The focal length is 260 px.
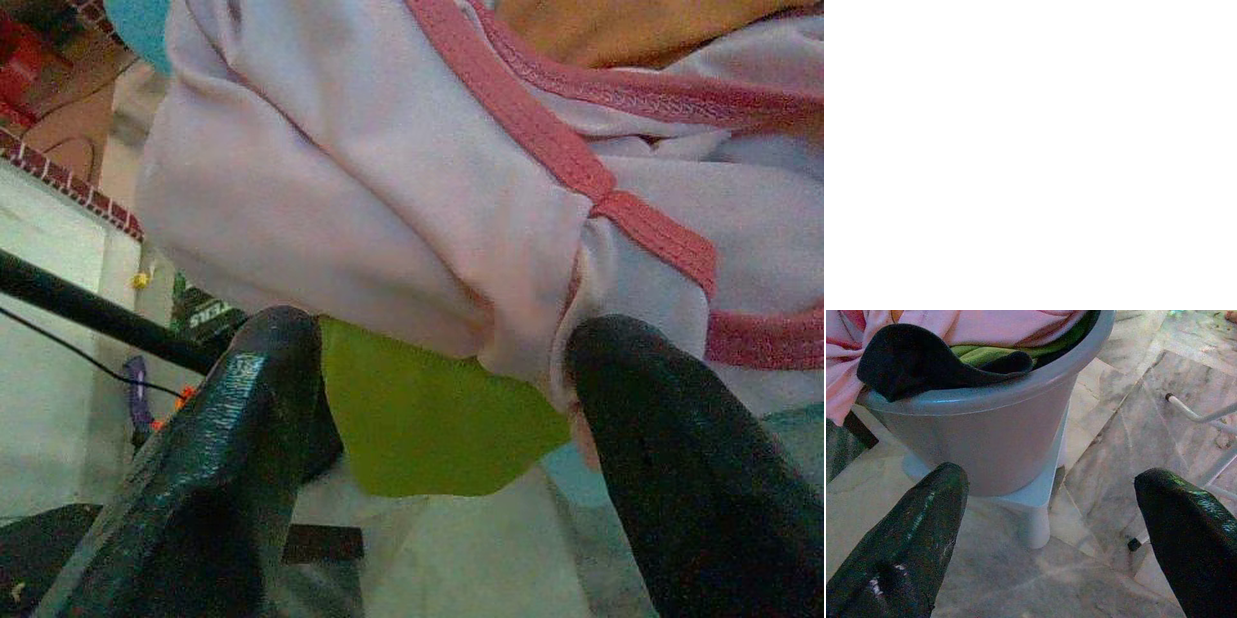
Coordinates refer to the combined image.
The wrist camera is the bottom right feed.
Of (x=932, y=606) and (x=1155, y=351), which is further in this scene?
(x=1155, y=351)

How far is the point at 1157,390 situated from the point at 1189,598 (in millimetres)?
1004

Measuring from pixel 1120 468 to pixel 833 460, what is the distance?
2.895 ft

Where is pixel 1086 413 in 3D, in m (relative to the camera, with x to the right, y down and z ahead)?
(0.182, -0.169, 0.879)

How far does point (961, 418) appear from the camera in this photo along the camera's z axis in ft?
0.683

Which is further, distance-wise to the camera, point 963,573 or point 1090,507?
point 1090,507

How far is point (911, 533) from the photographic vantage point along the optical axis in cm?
6.1

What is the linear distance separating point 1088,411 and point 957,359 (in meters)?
0.768

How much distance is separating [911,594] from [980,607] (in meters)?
0.636

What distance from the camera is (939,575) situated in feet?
0.244

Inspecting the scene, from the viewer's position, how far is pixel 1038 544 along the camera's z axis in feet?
2.116

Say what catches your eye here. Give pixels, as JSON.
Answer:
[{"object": "grey basket", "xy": [987, 432]}]

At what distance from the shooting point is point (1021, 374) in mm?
173

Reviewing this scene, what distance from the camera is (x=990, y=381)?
17.4 centimetres

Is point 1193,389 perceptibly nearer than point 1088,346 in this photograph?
No

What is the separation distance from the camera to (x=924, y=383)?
0.562ft

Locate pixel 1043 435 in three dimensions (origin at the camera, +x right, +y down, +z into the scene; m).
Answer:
(0.012, -0.033, 0.313)

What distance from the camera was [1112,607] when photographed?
622 millimetres
